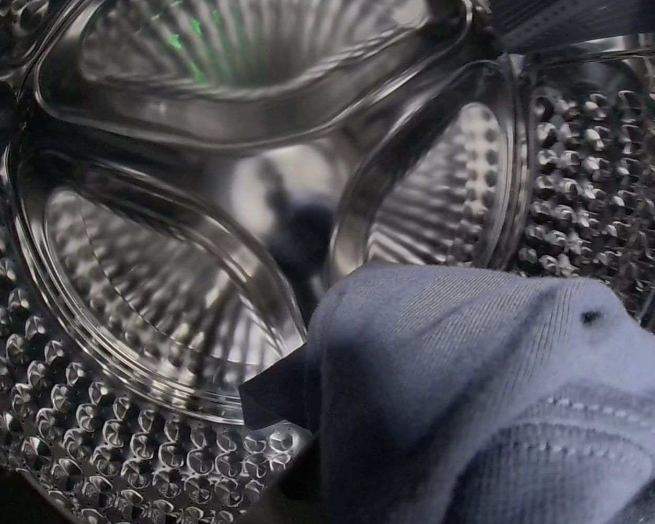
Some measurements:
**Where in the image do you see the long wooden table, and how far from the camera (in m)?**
Long wooden table not visible.

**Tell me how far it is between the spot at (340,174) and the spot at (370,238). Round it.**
0.06 m.

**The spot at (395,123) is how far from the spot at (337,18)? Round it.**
0.09 m.

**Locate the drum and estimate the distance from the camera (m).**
(228,171), 0.19 m

